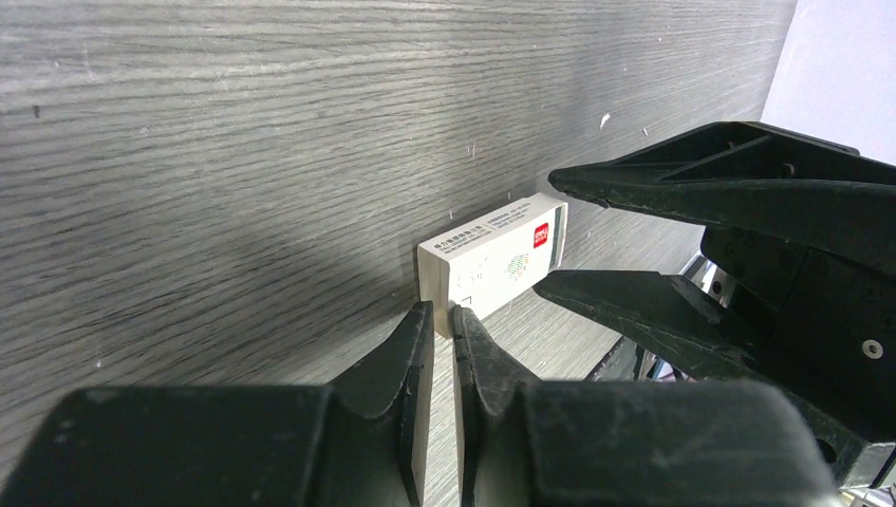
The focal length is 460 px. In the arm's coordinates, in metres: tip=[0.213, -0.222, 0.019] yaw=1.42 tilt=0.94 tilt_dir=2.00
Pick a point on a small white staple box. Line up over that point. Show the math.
Small white staple box: at (492, 256)
Going straight down, the gripper lands at: (418, 302)
Offset right in the image ≈ 0.018 m
Offset up in the image ≈ 0.017 m
Image right, in the arm's axes = (cos(yaw), sin(yaw)) = (cos(1.42), sin(1.42)) = (0.150, 0.989)
Image up, in the arm's axes = (-sin(yaw), cos(yaw)) = (-0.989, 0.150)
Move = offset right × image right + offset up × image up = 0.018 × (0.150, 0.989) + 0.017 × (-0.989, 0.150) = (-0.014, 0.020) m
Target = tip + move = (0.213, -0.222) + (-0.014, 0.020) = (0.199, -0.202) m
Length of the move = √((-0.014)² + 0.020²) = 0.024 m
Lined up before moving (within 0.02 m)? 0.024 ≥ 0.02, so no
